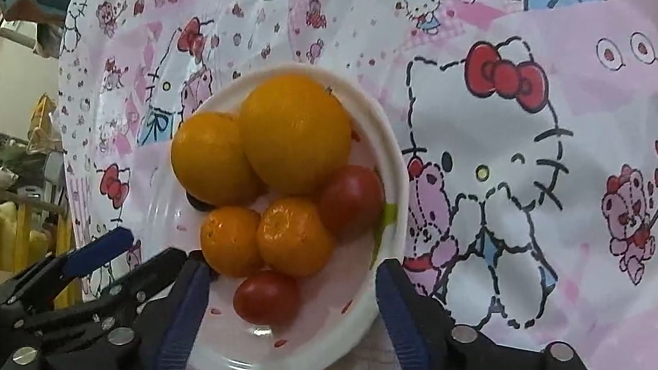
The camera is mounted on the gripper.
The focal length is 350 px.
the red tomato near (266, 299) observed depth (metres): 0.18
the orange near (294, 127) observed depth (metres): 0.16
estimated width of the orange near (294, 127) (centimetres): 5
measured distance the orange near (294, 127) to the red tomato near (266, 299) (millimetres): 89
